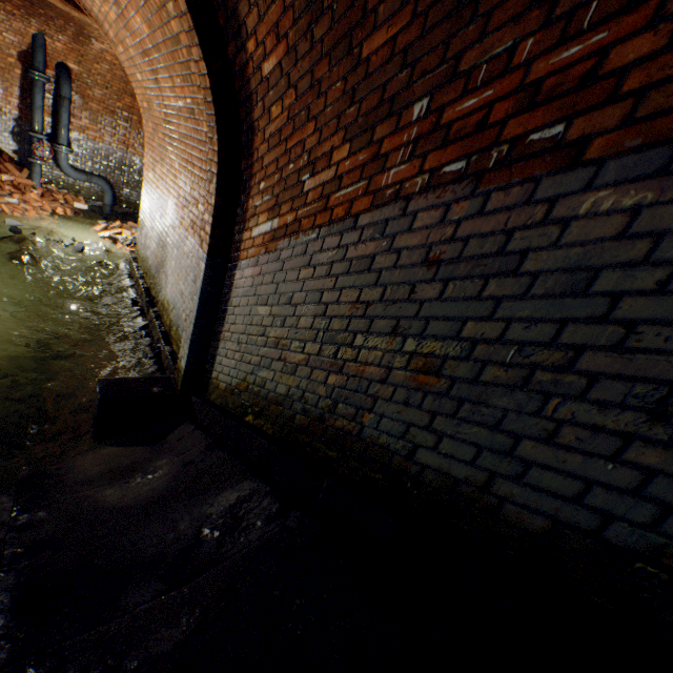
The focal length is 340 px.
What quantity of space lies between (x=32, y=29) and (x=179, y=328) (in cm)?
858

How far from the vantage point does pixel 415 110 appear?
5.10 ft

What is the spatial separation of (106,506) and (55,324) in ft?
13.9

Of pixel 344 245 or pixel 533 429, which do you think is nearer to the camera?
pixel 533 429

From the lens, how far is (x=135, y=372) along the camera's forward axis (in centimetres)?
456

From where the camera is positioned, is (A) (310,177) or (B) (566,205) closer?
(B) (566,205)

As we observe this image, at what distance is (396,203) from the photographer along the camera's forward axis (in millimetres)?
1659

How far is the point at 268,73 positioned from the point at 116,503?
10.4 feet

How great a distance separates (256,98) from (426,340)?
7.43 feet

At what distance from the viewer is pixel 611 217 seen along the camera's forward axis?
3.34ft

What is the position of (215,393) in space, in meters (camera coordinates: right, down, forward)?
(-1.26, 0.59, 3.48)

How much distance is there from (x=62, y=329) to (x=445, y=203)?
5971 mm

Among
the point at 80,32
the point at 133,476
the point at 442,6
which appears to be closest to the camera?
the point at 442,6

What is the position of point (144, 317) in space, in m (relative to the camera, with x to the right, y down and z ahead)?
(-3.23, -0.33, 5.66)

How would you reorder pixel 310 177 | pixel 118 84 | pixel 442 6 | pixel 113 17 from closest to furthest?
pixel 442 6, pixel 310 177, pixel 113 17, pixel 118 84

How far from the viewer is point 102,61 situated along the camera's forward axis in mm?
8461

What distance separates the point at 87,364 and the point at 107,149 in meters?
8.59

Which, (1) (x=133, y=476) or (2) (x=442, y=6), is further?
(1) (x=133, y=476)

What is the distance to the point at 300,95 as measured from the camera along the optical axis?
2.16m

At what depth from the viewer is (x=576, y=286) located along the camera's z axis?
3.56ft

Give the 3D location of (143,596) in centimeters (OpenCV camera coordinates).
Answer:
(-91, 122, 158)

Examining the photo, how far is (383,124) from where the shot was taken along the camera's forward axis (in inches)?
67.1

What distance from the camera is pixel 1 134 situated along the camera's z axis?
327 inches
